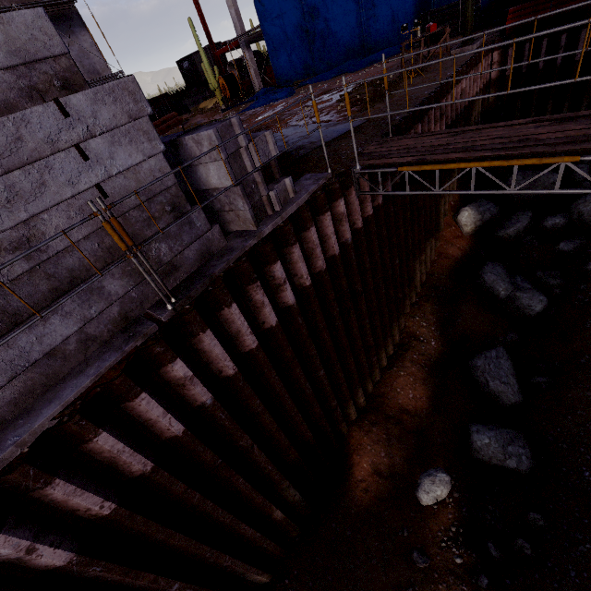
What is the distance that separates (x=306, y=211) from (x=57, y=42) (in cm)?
344

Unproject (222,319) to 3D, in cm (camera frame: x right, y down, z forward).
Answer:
(-102, 34, 409)

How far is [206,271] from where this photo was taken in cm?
411

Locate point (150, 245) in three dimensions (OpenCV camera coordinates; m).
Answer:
(-1.81, -0.63, 3.69)

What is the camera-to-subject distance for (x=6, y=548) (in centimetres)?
261

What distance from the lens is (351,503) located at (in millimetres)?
7285

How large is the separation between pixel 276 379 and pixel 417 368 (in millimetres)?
5754

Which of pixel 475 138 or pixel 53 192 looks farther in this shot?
pixel 475 138

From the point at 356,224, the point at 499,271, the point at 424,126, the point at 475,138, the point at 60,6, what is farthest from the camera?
the point at 60,6

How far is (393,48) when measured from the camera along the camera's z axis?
17.0m

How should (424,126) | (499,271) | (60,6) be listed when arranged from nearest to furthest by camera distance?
(424,126)
(499,271)
(60,6)

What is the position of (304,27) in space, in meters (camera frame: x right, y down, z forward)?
(0.59, -18.17, 20.02)

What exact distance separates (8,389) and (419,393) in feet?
29.3

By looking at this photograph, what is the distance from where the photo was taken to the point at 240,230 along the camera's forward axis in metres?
4.82

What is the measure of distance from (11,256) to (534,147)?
6.24 meters

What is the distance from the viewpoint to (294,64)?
22.0m

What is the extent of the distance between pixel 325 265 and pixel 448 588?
274 inches

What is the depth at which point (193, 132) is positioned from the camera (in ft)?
13.5

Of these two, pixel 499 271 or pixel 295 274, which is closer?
pixel 295 274

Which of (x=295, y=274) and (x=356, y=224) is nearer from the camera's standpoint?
(x=295, y=274)

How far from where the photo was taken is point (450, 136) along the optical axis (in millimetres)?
5172

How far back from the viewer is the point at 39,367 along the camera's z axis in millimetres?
3088

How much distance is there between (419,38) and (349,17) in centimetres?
1139
